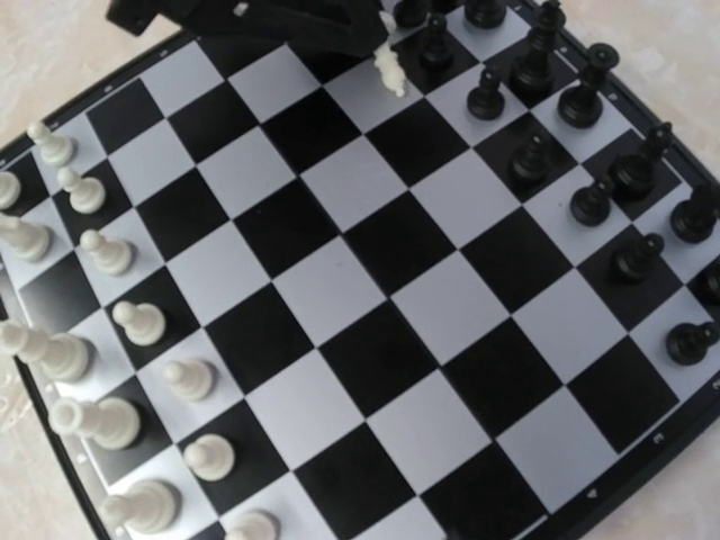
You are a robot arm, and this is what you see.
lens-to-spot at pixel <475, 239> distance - 21.5cm
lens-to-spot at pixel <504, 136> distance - 22.8cm
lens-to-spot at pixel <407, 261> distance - 21.5cm
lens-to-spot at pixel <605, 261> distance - 20.8cm
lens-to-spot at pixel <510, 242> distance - 21.3cm
